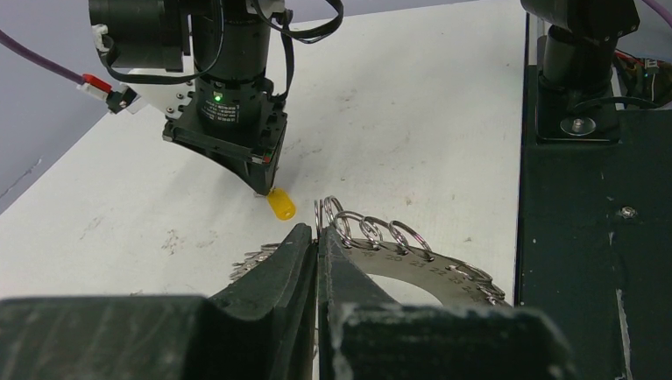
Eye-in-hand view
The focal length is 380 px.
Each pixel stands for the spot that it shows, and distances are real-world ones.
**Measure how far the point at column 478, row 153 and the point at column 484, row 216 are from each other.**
~8.2 centimeters

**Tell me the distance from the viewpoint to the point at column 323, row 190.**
~41.8 centimeters

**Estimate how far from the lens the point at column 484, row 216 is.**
~34.3 centimeters

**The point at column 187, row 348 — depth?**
~3.4 centimeters

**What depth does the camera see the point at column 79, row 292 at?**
~41.1 centimeters

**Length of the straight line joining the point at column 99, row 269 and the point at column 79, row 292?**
~3.0 centimeters

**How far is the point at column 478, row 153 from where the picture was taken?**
~39.6 centimeters

